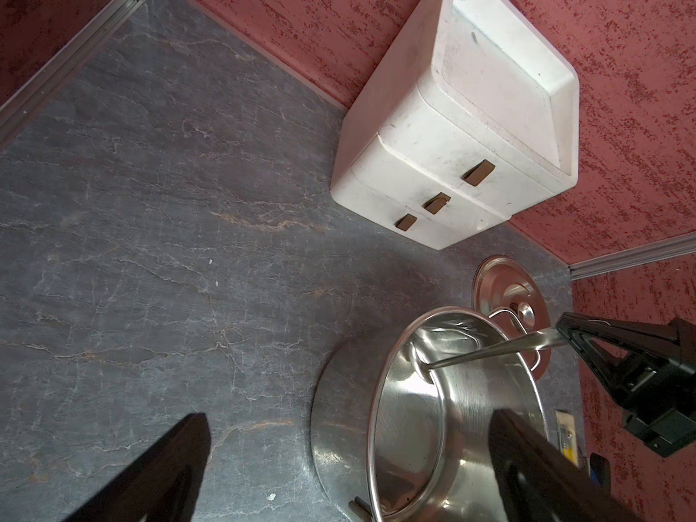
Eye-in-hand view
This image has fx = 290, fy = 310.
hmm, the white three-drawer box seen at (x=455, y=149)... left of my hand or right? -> To line up with the white three-drawer box seen at (x=455, y=149), the gripper must shift right.
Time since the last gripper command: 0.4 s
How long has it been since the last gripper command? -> 0.4 s
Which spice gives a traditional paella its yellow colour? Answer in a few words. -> Saffron
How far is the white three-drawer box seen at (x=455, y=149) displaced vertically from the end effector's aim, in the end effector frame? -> Viewed through the wrist-mounted camera, the white three-drawer box seen at (x=455, y=149) is displaced vertically from the gripper's boresight by 3.7 cm up.
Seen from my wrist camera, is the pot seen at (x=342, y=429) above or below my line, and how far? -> Measured in the wrist cam image, the pot seen at (x=342, y=429)'s vertical distance from the end effector's aim line is 20.3 cm down.
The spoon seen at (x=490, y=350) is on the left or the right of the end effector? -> From the hand's current position, the spoon seen at (x=490, y=350) is to the right.
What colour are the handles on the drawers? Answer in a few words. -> Brown
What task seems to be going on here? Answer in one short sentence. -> A robot gripper seems to be stirring inside a metal pot with a long utensil.
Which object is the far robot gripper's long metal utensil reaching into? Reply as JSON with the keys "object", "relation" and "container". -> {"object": "metal utensil", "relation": "in", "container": "pot"}
